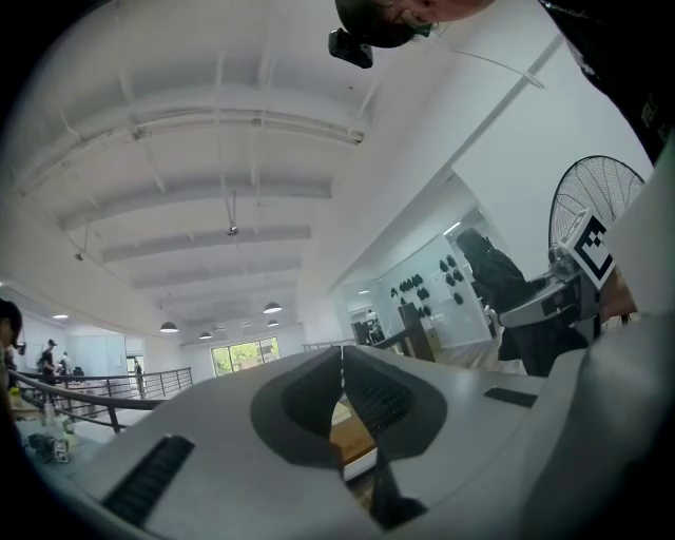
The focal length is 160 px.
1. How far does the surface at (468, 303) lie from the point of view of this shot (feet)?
8.4
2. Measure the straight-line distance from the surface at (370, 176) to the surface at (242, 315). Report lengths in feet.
22.5
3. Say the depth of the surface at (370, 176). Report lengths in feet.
6.0
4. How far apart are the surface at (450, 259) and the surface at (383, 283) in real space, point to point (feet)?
6.9
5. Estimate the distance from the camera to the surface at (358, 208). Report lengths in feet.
7.1
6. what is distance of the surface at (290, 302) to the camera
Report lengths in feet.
21.7
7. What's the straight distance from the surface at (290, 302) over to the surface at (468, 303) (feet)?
20.3
